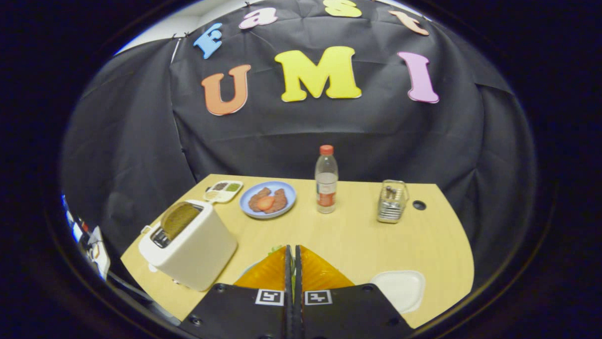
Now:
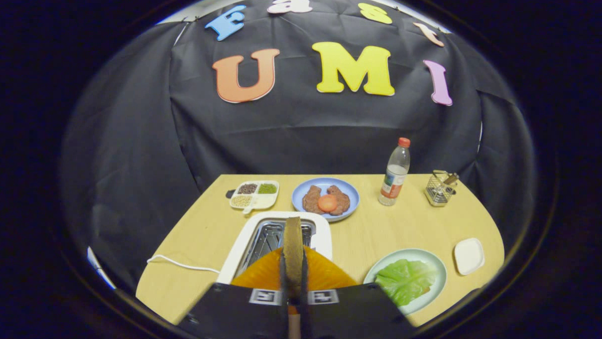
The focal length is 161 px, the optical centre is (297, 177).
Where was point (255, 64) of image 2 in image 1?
[232, 80]
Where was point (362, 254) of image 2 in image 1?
[265, 249]
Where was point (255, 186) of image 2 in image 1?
[226, 185]
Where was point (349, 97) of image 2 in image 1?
[313, 104]
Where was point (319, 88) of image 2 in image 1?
[284, 98]
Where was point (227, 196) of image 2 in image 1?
[205, 191]
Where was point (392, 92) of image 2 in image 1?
[358, 94]
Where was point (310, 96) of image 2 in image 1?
[277, 106]
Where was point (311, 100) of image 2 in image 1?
[278, 110]
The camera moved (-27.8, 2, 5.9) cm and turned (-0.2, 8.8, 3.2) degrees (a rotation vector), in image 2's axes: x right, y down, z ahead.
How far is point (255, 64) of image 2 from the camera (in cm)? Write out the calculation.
Same point in image 1: (232, 80)
Lens distortion: too large to triangulate
Depth ≈ 51.9 cm
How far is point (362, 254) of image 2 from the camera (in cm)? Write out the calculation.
Same point in image 1: (265, 249)
Lens distortion: too large to triangulate
Depth ≈ 30.3 cm
